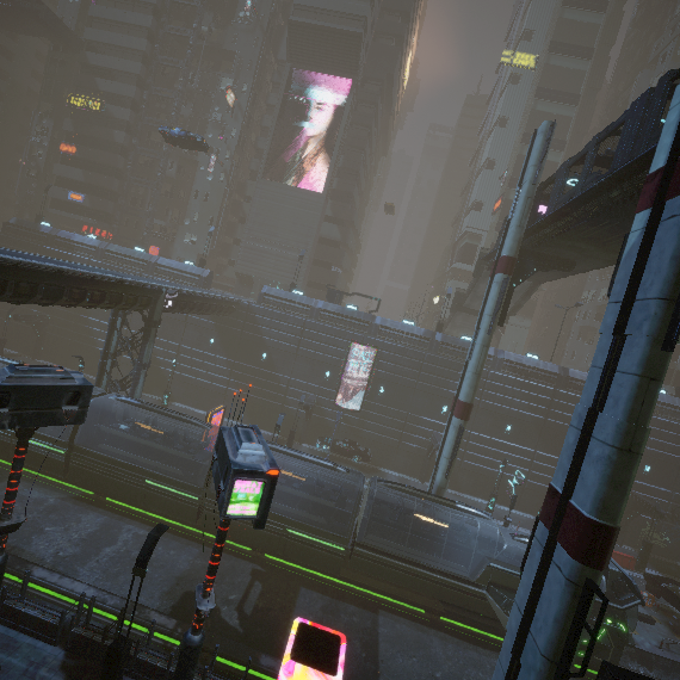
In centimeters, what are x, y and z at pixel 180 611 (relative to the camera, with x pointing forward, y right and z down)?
(1679, -701, 1190)

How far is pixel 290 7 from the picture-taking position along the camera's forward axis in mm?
50265

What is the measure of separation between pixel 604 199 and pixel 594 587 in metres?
14.1

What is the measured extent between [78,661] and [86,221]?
170 ft

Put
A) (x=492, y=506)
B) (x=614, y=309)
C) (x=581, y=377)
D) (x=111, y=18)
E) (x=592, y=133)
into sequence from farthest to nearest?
(x=592, y=133) > (x=111, y=18) > (x=581, y=377) > (x=492, y=506) > (x=614, y=309)

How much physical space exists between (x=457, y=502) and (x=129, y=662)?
613 inches

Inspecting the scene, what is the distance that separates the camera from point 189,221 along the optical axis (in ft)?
168

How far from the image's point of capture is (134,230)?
5213cm

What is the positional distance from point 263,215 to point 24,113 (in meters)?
47.3

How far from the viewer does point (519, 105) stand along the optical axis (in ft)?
174

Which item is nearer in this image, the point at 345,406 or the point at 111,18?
the point at 345,406

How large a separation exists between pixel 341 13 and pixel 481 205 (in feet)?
96.5

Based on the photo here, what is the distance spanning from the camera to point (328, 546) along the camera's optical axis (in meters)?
20.2

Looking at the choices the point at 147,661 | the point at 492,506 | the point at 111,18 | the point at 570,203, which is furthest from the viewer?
the point at 111,18

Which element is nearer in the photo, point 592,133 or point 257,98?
point 257,98

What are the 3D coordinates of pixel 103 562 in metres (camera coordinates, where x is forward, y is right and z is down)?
(18.13, -11.33, 10.61)

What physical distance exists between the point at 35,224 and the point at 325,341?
34.6 meters

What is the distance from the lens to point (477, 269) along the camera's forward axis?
108 ft

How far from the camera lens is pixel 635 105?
14.8 m

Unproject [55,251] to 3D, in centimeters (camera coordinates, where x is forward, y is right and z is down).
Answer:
(3984, -3038, -949)

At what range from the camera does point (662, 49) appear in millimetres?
52972

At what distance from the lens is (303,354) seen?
123 ft

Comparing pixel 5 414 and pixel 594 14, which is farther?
pixel 594 14
